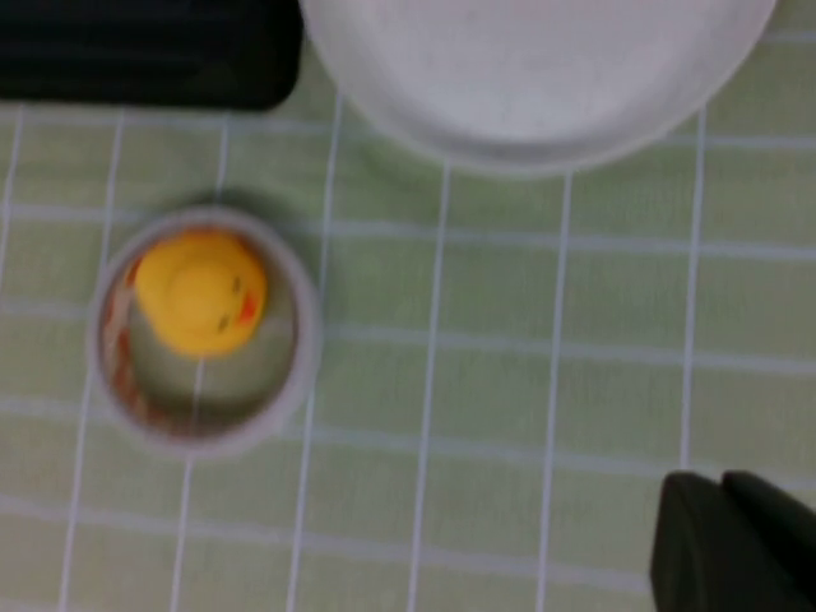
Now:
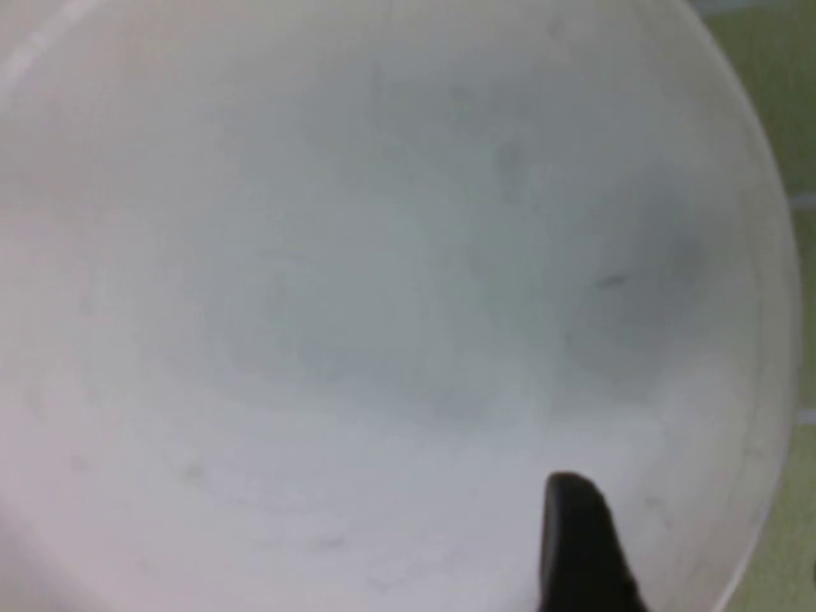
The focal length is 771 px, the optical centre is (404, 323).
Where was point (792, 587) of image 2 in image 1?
[744, 134]
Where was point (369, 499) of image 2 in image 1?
[540, 66]
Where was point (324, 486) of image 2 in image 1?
[518, 57]
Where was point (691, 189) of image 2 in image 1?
out of view
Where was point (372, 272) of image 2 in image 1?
out of view
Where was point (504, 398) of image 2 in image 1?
[623, 28]
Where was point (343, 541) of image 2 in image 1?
[522, 85]
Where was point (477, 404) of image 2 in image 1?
[608, 29]
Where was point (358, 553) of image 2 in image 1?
[528, 92]
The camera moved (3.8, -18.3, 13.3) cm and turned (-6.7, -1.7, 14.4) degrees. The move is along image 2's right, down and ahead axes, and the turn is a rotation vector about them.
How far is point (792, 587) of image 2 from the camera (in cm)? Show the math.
Match in image 1: (744, 134)
Lens distortion: small
Without the rotation = (744, 134) rotated by (6.7, 1.7, -14.4) degrees = (714, -55)
Shift in y = -55 - 587 = -642 px
Pixels from centre = -55 - 323 = -378 px
Depth = (focal length * move down - pixels from centre * move ahead) / shift = (771 * (-18.3) - (-378) * 13.3) / (-642) = (-14109.3 - (-5027.4)) / (-642) = -9081.9 / (-642) = 14.1 cm
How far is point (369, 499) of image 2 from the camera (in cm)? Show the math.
Match in image 1: (540, 66)
Lens distortion: small
Without the rotation = (540, 66) rotated by (6.7, 1.7, -14.4) degrees = (487, -70)
Shift in y = -70 - 499 = -569 px
Pixels from centre = -70 - 323 = -393 px
Depth = (focal length * move down - pixels from centre * move ahead) / shift = (771 * (-18.3) - (-393) * 13.3) / (-569) = (-14109.3 - (-5226.9)) / (-569) = -8882.4 / (-569) = 15.6 cm
